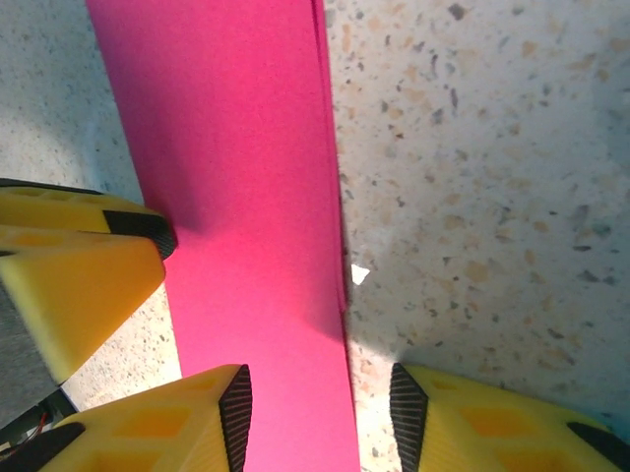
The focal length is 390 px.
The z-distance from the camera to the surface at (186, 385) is 3.0 in.
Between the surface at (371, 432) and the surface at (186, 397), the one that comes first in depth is the surface at (186, 397).
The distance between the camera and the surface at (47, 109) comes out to 7.8 in.
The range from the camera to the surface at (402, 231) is 3.2 in.
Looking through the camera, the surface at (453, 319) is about 3.1 in away.
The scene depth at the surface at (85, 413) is 2.6 in.
